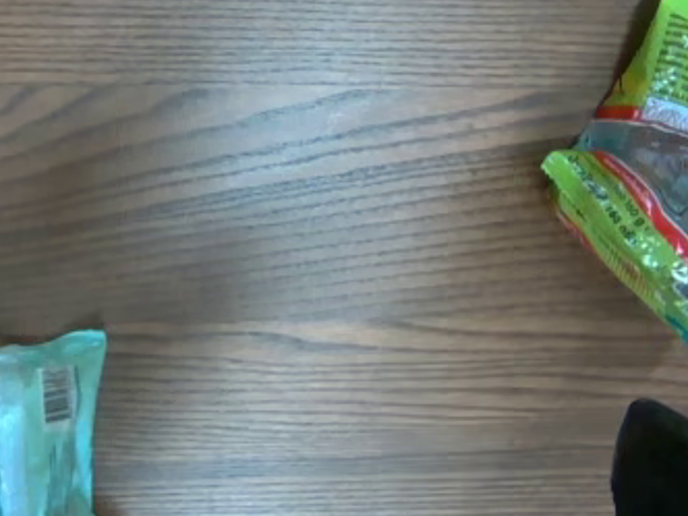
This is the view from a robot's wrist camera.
claw tip to the teal packet at pixel (15, 394) distance: 245 mm
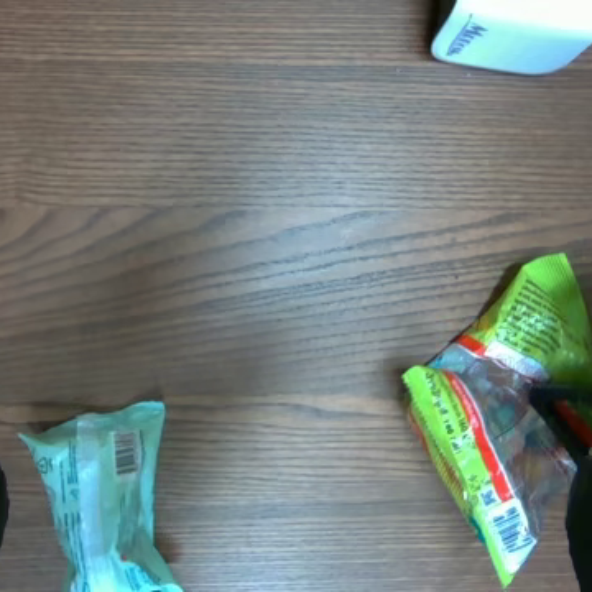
claw tip to the green packet at pixel (502, 462) distance: 258 mm
